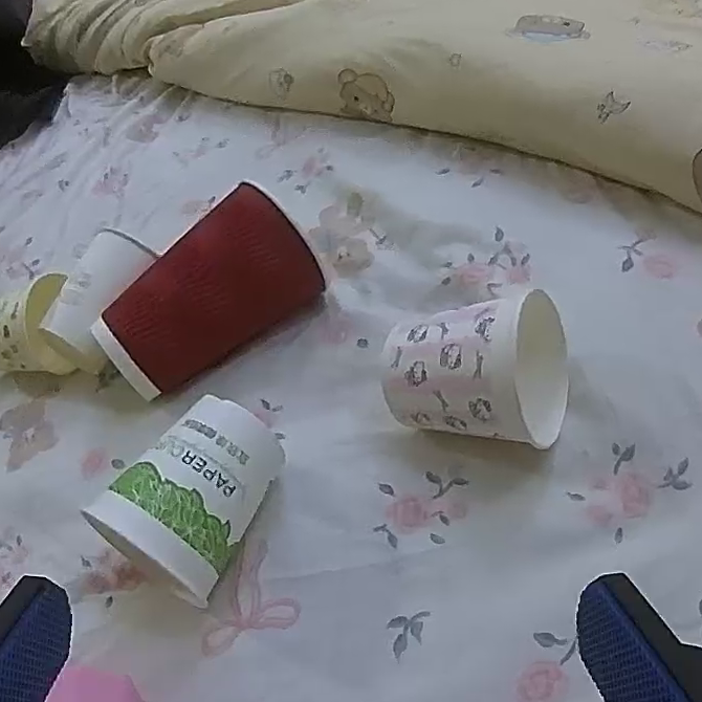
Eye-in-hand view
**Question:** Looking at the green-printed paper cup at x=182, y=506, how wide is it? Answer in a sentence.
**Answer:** The real width of the green-printed paper cup at x=182, y=506 is roughly 0.056 metres.

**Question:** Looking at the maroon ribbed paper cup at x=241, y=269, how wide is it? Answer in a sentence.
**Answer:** The real width of the maroon ribbed paper cup at x=241, y=269 is roughly 0.071 metres.

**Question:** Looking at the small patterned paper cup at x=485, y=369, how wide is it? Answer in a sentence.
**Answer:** The real width of the small patterned paper cup at x=485, y=369 is roughly 0.056 metres.

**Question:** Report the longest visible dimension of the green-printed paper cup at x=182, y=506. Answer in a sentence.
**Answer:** The estimated length of the green-printed paper cup at x=182, y=506 is 0.085 metres.

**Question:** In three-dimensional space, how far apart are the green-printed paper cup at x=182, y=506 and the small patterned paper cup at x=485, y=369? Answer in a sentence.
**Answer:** Measured in 3D, the distance from the green-printed paper cup at x=182, y=506 to the small patterned paper cup at x=485, y=369 is 0.138 metres.

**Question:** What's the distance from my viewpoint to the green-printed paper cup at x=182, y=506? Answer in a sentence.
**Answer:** The distance from the camera to the green-printed paper cup at x=182, y=506 comes out to 0.265 metres.

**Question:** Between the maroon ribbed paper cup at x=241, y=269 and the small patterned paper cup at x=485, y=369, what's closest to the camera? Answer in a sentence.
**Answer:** Of the maroon ribbed paper cup at x=241, y=269 and the small patterned paper cup at x=485, y=369, the camera is closer to the small patterned paper cup.

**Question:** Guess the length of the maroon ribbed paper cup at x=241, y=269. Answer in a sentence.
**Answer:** Along its longest axis, the maroon ribbed paper cup at x=241, y=269 measures 0.128 metres.

